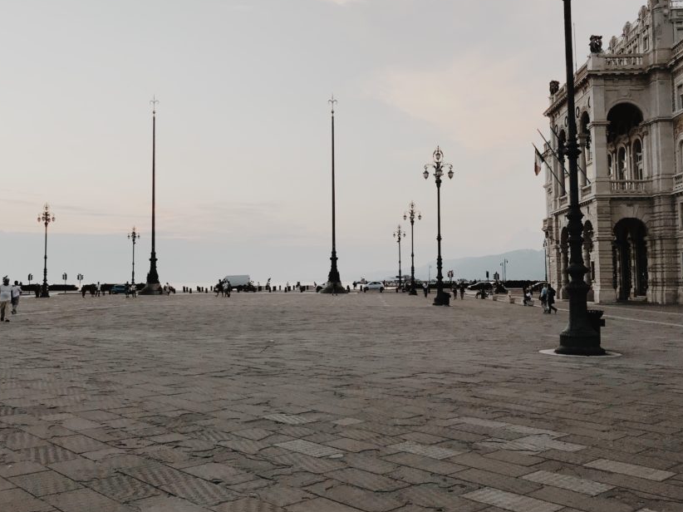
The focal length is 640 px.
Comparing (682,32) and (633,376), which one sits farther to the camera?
(682,32)

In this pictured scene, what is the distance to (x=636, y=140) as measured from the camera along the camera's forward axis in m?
44.9

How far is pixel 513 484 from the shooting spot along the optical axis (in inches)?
184

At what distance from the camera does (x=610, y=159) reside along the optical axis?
49761mm

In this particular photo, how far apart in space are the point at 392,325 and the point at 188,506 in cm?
1778

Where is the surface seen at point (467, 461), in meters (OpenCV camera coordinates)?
(1.02, 1.68, 5.26)

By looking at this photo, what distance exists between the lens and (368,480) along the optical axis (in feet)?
15.6

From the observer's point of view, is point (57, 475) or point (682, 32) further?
point (682, 32)

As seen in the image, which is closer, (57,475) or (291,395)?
(57,475)

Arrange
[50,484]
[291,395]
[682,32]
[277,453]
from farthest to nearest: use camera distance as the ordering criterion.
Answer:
[682,32]
[291,395]
[277,453]
[50,484]

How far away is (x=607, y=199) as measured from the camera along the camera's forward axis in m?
41.8

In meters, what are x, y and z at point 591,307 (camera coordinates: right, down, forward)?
(14.11, 2.91, 36.86)

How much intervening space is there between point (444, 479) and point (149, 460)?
240 centimetres

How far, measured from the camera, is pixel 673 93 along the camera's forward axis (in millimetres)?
41222

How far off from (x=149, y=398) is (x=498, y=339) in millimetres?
10930

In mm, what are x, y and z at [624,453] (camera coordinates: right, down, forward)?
(2409, 1685, 5542)

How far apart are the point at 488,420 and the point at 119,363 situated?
7396mm

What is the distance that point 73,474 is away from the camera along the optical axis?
4.82 metres

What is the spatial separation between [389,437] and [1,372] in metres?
7.30

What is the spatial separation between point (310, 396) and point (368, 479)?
3597 mm

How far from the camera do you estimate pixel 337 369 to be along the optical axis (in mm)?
10879

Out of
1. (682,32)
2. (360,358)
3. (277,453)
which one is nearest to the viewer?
(277,453)

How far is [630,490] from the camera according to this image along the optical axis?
4.54 m
